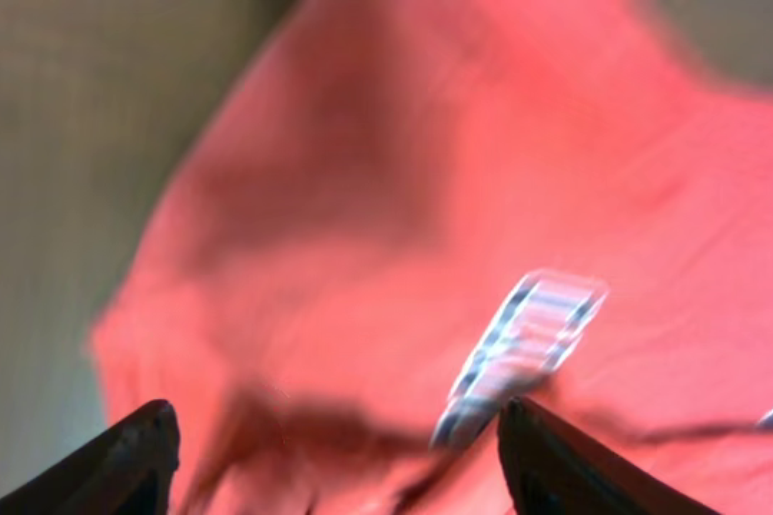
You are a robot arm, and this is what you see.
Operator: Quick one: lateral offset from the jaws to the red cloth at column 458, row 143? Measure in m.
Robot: Right 0.056 m.
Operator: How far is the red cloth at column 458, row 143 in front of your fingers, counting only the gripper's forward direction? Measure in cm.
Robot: Approx. 15.0 cm.
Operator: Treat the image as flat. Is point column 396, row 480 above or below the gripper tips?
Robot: Below.
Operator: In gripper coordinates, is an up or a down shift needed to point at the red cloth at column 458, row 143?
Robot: Up.
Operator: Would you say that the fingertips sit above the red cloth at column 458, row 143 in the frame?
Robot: No.
